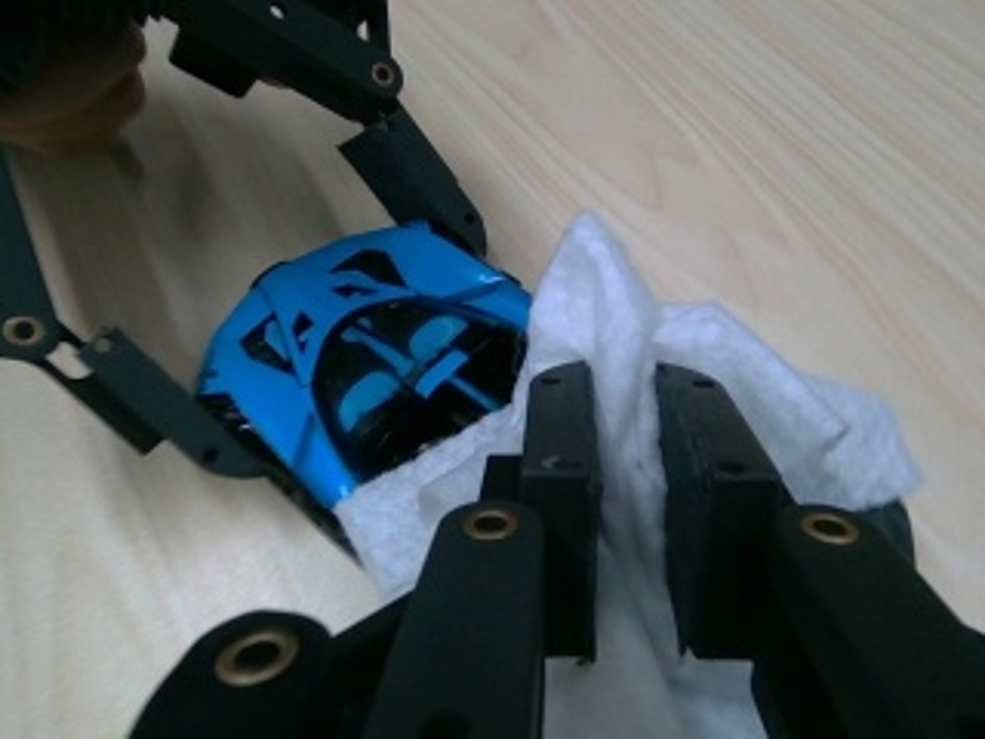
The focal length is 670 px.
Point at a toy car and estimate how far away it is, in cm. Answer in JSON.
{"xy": [370, 343], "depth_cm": 13.7}
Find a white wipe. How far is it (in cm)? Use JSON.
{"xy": [647, 694], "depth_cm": 9.0}
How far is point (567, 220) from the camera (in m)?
0.188
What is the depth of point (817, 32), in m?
0.237
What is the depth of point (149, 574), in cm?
13.5
